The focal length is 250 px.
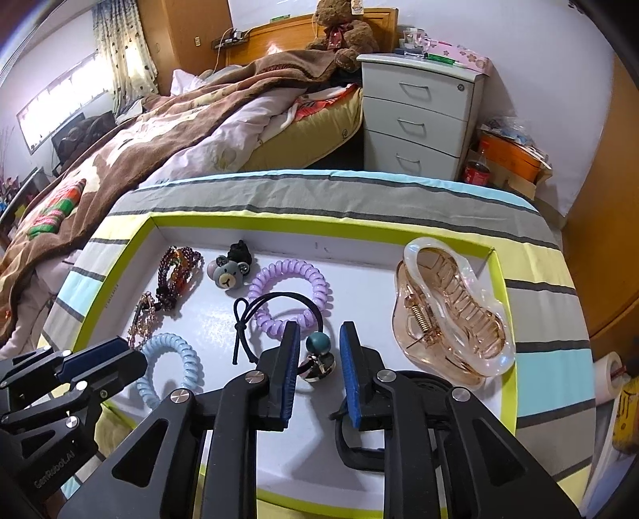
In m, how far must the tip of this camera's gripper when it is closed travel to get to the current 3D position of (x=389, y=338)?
0.041

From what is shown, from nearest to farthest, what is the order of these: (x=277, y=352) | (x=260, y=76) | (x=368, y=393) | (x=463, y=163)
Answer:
(x=368, y=393), (x=277, y=352), (x=260, y=76), (x=463, y=163)

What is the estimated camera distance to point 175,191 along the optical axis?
0.263 m

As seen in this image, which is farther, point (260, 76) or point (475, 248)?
point (260, 76)

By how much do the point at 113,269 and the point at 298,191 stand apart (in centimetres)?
18.4

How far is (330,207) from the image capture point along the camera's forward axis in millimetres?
208

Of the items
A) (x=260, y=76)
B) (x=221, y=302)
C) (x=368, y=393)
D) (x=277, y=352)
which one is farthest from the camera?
(x=260, y=76)

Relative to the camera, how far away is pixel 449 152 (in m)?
0.675

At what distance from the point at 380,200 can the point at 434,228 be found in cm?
5.4

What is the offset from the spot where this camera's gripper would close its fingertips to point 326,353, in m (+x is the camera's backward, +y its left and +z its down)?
(0.008, -0.003, 0.007)

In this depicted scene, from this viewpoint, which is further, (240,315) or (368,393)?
(240,315)

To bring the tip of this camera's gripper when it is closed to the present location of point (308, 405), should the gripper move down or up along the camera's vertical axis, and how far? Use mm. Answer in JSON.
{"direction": "down", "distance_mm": 36}

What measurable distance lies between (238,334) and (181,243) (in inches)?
4.59

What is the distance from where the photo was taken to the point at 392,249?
152mm

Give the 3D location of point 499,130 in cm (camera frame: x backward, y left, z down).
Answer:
(-70.2, -77.0, -58.4)

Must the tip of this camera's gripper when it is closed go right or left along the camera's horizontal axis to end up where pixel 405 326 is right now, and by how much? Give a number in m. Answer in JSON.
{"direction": "right", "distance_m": 0.045}

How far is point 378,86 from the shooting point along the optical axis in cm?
65.1

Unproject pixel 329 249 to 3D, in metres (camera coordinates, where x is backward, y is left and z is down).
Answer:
(-0.165, -0.008, -0.012)

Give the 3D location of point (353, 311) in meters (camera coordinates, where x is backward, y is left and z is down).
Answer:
(-0.147, -0.022, 0.027)

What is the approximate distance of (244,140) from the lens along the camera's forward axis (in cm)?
51.9

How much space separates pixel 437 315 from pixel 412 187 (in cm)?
15.3

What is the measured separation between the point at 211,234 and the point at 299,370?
0.127 m

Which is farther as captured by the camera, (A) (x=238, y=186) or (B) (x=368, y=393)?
(A) (x=238, y=186)

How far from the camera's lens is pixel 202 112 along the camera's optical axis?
68.4cm

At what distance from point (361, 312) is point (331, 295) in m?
0.022

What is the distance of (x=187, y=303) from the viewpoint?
0.160m

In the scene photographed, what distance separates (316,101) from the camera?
708 mm
